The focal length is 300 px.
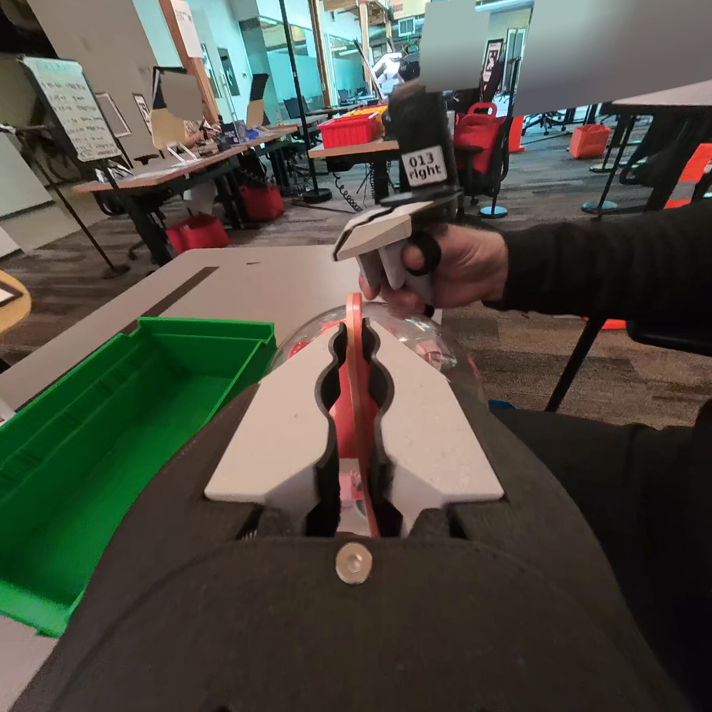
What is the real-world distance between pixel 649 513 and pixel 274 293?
627mm

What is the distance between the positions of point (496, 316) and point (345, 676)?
1743mm

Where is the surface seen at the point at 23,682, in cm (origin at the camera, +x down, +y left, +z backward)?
(24.7, 25.2, -22.6)

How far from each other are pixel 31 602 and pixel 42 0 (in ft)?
28.683

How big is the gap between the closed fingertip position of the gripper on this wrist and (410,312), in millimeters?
56

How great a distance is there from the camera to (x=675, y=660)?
0.639 ft

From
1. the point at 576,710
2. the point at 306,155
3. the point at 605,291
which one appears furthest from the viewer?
the point at 306,155

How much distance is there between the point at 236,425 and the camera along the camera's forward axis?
80mm

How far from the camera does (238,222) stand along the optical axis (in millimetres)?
3215

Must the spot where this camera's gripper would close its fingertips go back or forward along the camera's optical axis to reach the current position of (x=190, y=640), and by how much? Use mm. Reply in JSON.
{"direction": "back", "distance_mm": 110}

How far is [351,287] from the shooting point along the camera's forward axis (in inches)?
23.87

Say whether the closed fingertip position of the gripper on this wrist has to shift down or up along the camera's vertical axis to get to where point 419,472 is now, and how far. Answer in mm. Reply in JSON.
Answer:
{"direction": "down", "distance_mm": 42}

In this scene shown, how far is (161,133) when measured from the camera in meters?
2.165

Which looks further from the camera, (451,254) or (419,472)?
(451,254)

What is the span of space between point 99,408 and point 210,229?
2.825m

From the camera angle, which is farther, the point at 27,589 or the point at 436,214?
the point at 27,589

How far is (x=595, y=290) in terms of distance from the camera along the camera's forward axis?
302mm

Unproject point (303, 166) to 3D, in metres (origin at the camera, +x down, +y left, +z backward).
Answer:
(-2.950, 0.818, -4.655)

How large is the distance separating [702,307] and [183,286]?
86.7cm

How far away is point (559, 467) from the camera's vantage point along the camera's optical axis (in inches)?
12.85

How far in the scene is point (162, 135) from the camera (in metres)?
2.179

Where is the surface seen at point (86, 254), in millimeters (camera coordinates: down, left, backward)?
(-1116, 2970, -3298)

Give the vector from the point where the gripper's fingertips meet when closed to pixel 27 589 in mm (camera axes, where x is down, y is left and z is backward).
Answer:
(226, 296, -118)

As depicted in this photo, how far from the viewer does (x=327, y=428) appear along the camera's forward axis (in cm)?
7.9

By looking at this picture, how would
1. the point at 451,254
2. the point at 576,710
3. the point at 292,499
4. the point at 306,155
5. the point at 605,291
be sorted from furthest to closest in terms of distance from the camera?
1. the point at 306,155
2. the point at 605,291
3. the point at 451,254
4. the point at 292,499
5. the point at 576,710

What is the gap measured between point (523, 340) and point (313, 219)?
2.603 m

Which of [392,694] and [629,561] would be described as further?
[629,561]
